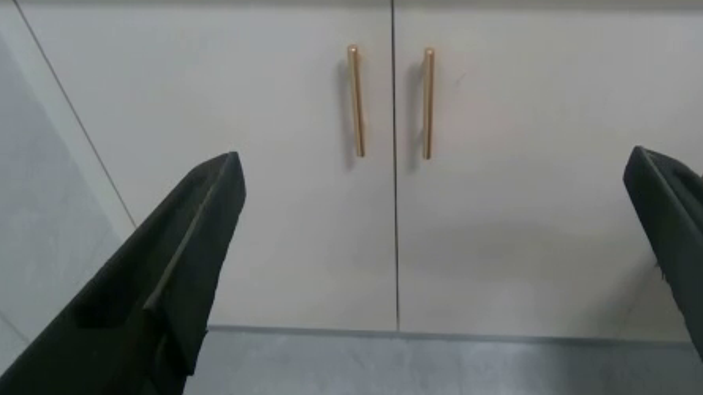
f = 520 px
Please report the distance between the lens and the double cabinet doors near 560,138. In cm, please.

64.3 centimetres

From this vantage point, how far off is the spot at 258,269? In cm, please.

90.8 centimetres

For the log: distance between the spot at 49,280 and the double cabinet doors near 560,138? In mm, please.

699 millimetres

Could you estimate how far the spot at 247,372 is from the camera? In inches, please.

44.0 inches

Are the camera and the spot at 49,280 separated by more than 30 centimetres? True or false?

true

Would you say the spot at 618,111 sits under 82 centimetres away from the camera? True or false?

true

